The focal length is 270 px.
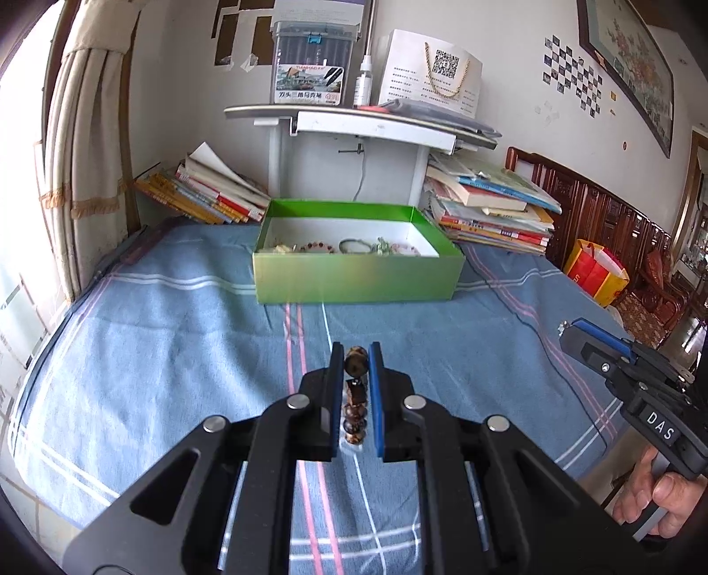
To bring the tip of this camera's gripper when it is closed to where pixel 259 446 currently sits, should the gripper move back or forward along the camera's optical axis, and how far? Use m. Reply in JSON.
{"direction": "back", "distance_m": 0.074}

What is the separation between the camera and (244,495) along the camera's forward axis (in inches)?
1.61

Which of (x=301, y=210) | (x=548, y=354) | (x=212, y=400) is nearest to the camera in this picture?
(x=212, y=400)

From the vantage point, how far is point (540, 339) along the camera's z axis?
12.60 inches

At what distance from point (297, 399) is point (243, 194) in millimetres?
503

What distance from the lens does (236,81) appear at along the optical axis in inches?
18.50

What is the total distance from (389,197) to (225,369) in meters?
0.616

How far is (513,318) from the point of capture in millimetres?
367

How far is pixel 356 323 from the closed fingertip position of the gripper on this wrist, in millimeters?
201

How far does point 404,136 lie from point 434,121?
0.274 feet

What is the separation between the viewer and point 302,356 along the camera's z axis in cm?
27.7

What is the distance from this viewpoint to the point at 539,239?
559 mm

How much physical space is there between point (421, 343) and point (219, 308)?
9.88 inches

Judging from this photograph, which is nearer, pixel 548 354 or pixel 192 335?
pixel 192 335

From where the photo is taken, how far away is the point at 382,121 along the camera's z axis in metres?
0.345

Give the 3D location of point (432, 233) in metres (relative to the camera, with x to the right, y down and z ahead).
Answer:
(0.133, -0.080, 0.444)

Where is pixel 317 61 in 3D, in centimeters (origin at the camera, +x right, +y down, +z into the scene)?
(-6.6, -40.4, 37.8)

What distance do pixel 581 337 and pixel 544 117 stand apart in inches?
36.54

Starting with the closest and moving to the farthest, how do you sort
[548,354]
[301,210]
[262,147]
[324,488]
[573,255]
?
[324,488] → [548,354] → [301,210] → [262,147] → [573,255]

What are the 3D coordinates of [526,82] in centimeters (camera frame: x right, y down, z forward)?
(54.9, -62.8, 55.6)

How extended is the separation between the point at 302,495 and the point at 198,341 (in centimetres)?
19.9

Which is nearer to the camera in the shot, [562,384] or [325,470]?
[325,470]

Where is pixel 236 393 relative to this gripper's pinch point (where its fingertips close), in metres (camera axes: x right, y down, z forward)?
(-0.109, 0.071, 0.092)

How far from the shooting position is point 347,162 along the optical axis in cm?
64.4

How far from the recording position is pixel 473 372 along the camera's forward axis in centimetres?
27.8

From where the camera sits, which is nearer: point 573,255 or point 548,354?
point 548,354

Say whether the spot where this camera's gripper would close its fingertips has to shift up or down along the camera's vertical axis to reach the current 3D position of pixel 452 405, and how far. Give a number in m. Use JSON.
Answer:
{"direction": "down", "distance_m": 0.090}
